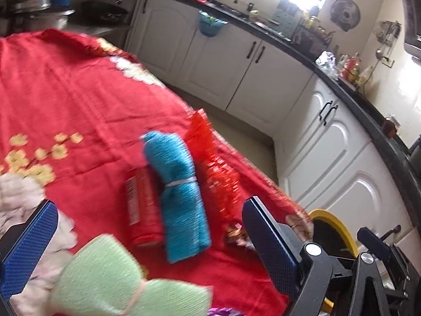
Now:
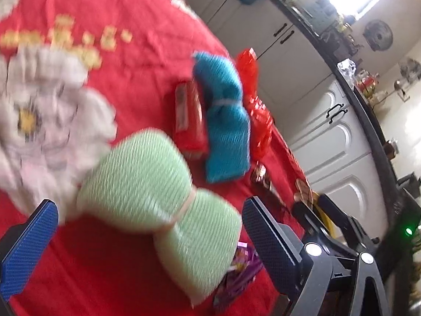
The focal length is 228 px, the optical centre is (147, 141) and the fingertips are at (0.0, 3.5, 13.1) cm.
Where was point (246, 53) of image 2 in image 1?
[195, 115]
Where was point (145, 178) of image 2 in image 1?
[94, 283]
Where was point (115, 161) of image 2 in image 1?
[69, 272]
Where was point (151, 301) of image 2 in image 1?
out of view
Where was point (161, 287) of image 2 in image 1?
out of view
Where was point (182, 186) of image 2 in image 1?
[130, 282]
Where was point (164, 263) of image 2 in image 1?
out of view
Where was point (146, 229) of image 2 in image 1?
out of view
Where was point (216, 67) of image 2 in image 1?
[160, 150]
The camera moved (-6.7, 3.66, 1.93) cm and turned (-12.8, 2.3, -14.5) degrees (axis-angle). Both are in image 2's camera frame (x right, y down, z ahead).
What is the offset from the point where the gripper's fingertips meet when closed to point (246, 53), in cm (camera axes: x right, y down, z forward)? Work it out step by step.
Match in image 1: (195, 115)
Lens distortion: too large to triangulate
Depth ≈ 27.4 cm
Right of the camera ≈ 13.5 cm
Down from the camera ≈ -12.0 cm
Offset = (right, down, depth) - fingertips = (13.5, -12.0, 27.4) - (0.0, 3.5, 13.1) = (13.5, -15.5, 14.3) cm
Between the fingers? no
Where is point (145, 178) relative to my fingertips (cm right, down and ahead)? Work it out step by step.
Match in image 1: (94, 283)
Lens distortion: too large to triangulate
Depth ≈ 14.3 cm
Right of the camera = (x - centre x) × depth / focal length = (145 - 147) × 14.3 / 228 = -0.1 cm
Down from the camera = (y - centre y) × depth / focal length = (178 - 141) × 14.3 / 228 = 2.3 cm
Offset = (right, down, depth) - fingertips = (-0.1, 2.3, 14.3) - (0.0, 3.5, 13.1) = (-0.1, -1.2, 1.2) cm
Between the fingers? maybe
